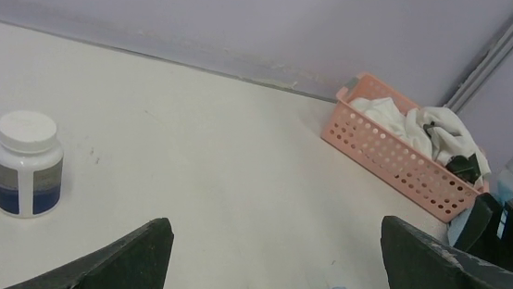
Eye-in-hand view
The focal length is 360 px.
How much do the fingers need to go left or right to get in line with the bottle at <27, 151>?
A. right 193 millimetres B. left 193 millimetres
B
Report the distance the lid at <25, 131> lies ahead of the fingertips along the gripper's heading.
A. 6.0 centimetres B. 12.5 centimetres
B
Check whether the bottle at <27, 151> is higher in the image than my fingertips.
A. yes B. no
A
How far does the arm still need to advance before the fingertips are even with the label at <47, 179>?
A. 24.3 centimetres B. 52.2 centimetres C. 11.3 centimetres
C
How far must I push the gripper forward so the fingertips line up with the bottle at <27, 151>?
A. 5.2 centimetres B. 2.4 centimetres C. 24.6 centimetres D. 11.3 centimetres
D
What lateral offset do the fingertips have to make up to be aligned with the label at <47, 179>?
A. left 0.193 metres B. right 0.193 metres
A
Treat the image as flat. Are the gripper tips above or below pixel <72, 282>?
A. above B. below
A
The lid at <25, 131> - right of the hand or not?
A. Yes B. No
B
